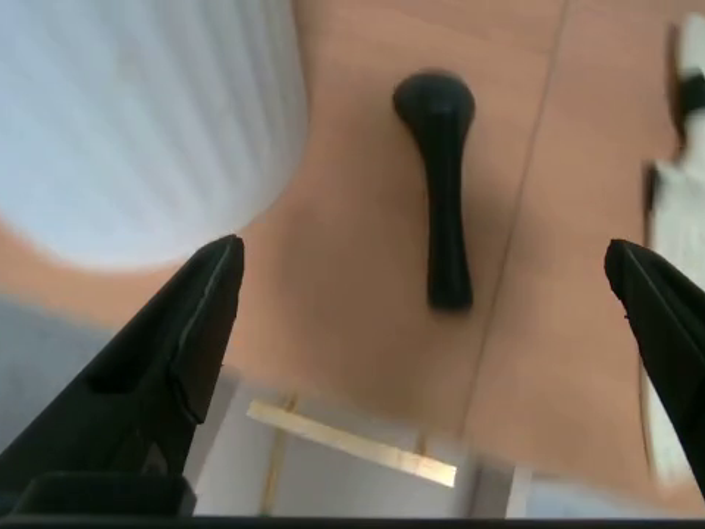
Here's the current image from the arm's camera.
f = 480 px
[request] Does the gap between the lens and the spot at pixel (80,36) exceed 30 centimetres? Reply YES or NO.
[reply] NO
[request] Estimate the camera's range to the spot at pixel (689,321). Roughly is fine. Write numbers in words.
[reply] Nine centimetres
[request] From the camera's point of view, is the spot at pixel (689,495) or the spot at pixel (80,108) farther away?
[reply] The spot at pixel (689,495)
[request] Compare the depth of the spot at pixel (232,50) and the spot at pixel (520,266). Which is farther?
[reply] The spot at pixel (520,266)
[request] Could you estimate how far the spot at pixel (297,227) is from the camera? Roughly is fine. Write numbers in words.
[reply] Twenty-six centimetres
